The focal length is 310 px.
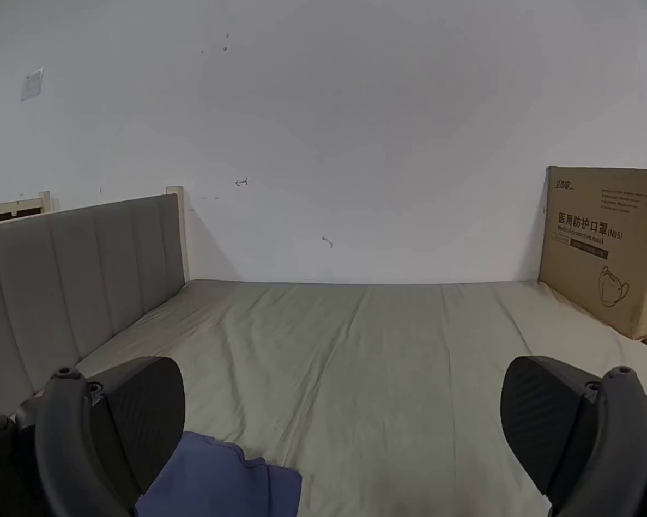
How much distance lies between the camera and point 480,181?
108.1cm

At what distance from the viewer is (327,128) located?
1.066 m

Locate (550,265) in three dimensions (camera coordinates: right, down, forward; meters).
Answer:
(0.941, 0.054, 1.071)

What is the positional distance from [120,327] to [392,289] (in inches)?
36.19

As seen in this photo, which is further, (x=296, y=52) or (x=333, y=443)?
(x=296, y=52)

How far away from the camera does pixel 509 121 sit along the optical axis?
1.001 metres

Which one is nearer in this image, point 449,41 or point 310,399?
point 310,399

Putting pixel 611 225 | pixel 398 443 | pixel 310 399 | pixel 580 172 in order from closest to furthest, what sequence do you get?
1. pixel 398 443
2. pixel 310 399
3. pixel 611 225
4. pixel 580 172

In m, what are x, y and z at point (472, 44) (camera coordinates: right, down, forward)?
(0.586, -0.829, 0.923)

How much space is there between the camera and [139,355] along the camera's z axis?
2.165 ft

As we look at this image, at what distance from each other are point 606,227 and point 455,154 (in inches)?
24.48

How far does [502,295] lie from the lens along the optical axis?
101.9 cm

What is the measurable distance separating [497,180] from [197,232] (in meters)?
1.232

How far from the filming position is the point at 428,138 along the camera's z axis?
105.1 cm

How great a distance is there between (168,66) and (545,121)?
1611 mm

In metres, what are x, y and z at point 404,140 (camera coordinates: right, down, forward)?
(0.297, -0.432, 1.061)

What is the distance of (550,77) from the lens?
918mm

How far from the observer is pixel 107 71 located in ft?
3.375

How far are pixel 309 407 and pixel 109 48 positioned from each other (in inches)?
64.56

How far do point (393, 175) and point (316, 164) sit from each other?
0.287 metres

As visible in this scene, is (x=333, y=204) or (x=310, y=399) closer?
(x=310, y=399)

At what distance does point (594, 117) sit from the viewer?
93.8 centimetres

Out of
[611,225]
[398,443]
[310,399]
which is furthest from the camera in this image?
[611,225]
